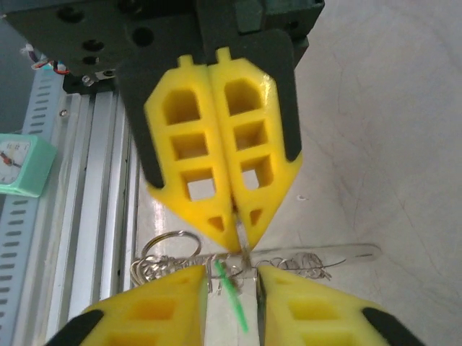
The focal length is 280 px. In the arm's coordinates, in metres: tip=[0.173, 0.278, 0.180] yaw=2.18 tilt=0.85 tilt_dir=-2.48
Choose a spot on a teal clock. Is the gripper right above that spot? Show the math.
Teal clock: at (27, 155)
Going straight down, the gripper lands at: (243, 286)
Error right in the picture ~ -0.216 m
Error up in the picture ~ 0.126 m
Picture right, in the arm's axes = (cos(yaw), sin(yaw)) = (cos(2.18), sin(2.18)) = (-0.572, 0.820)
Picture up, in the arm's axes = (-sin(yaw), cos(yaw)) = (-0.820, -0.572)
Move = error right * picture right + error up * picture up = -0.216 * (-0.572, 0.820) + 0.126 * (-0.820, -0.572) = (0.020, -0.249) m
New position = tip + move = (0.173, 0.278) + (0.020, -0.249) = (0.193, 0.029) m
Length of the move = sqrt(0.020**2 + (-0.249)**2) = 0.250 m
Lined up (within 0.02 m)? 0.250 >= 0.02, so no
